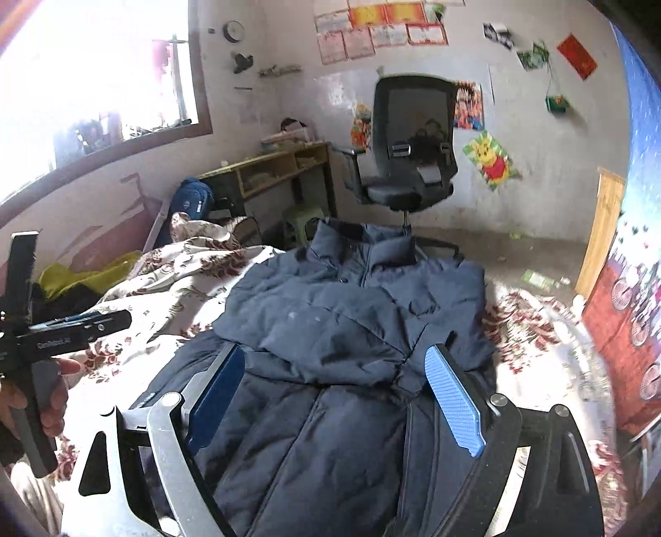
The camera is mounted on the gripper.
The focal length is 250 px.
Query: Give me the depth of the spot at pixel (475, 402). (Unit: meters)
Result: 0.070 meters
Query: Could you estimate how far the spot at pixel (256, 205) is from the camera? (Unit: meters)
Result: 1.727 meters
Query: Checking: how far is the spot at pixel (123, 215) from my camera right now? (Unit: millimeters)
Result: 806 millimeters
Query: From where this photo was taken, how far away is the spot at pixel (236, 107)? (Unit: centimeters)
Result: 133.1 centimeters
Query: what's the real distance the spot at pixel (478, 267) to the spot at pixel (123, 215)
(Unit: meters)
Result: 1.284 meters
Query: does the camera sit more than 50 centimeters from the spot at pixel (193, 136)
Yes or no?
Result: yes
